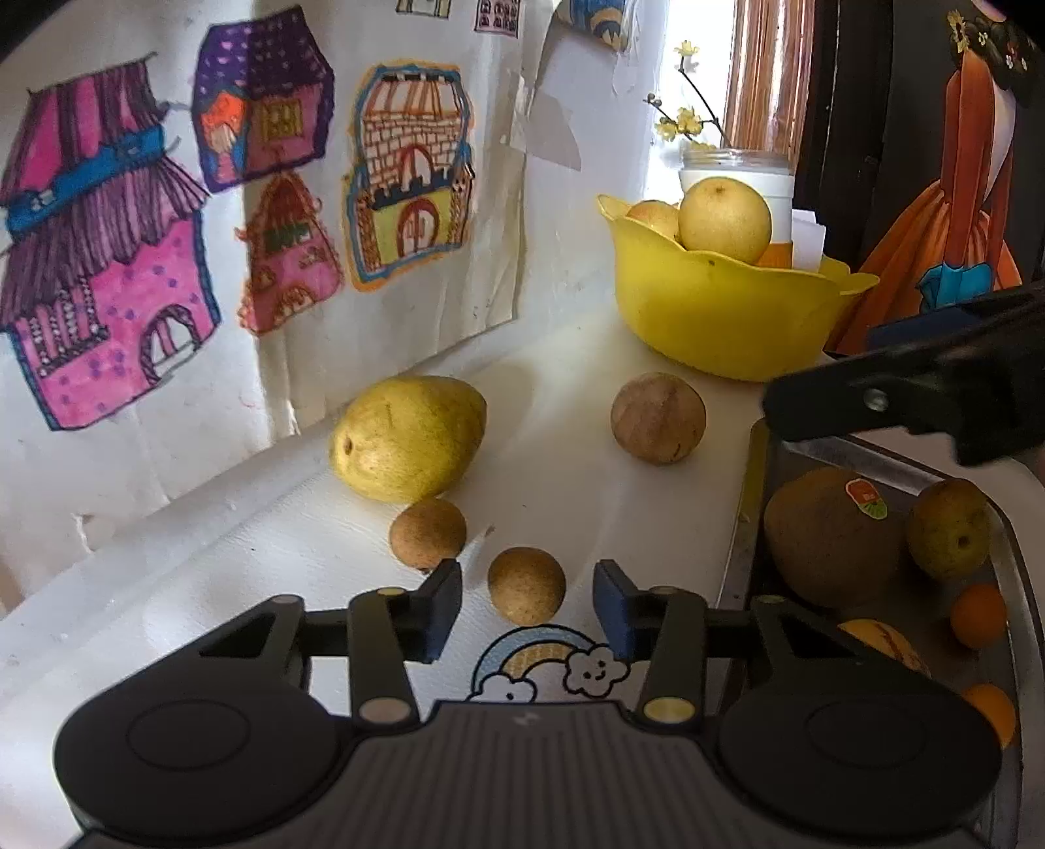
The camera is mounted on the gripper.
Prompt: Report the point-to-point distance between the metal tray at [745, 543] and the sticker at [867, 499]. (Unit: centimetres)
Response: 5.6

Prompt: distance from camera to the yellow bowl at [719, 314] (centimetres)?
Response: 27.3

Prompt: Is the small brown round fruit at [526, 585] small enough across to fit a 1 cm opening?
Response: no

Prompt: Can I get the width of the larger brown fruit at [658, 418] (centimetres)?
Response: 4.9

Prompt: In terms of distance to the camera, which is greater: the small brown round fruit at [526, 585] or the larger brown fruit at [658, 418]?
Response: larger brown fruit

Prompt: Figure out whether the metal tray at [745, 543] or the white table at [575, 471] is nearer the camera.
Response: metal tray

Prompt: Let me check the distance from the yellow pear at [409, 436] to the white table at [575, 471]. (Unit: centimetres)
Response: 9.1

